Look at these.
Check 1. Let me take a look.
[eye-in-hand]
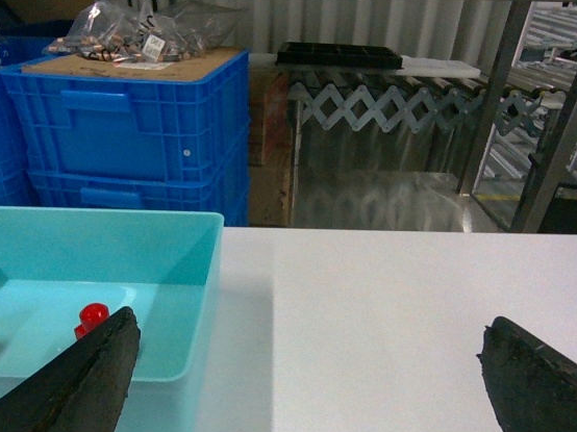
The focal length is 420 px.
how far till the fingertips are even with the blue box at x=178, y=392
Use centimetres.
12.0

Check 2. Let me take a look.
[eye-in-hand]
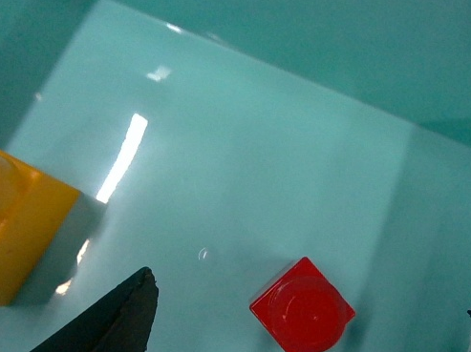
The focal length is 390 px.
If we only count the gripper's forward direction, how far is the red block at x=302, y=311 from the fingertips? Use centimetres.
1.7

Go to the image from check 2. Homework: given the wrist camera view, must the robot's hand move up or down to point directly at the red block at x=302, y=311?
down

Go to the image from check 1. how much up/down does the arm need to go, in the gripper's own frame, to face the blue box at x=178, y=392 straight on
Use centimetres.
down by 16.9

